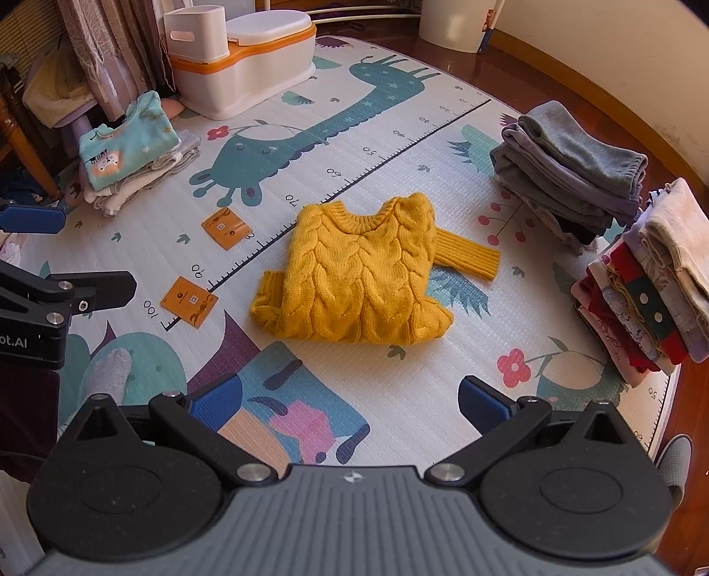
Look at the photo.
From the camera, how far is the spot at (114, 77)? 18.9 inches
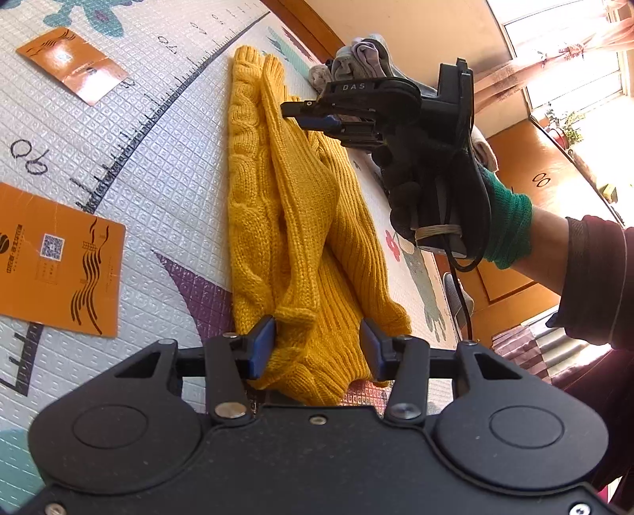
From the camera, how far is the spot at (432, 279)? 27.6 inches
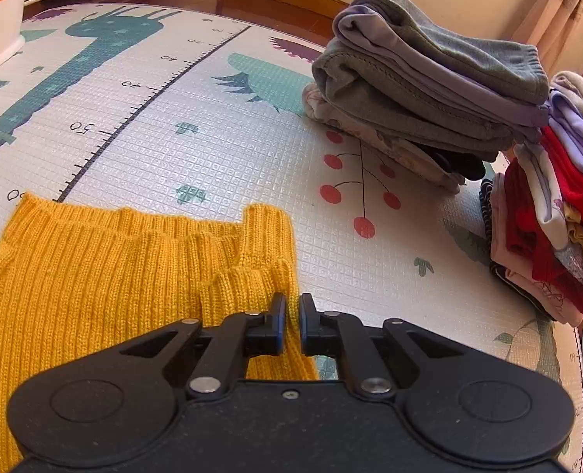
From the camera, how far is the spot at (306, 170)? 11.3 inches
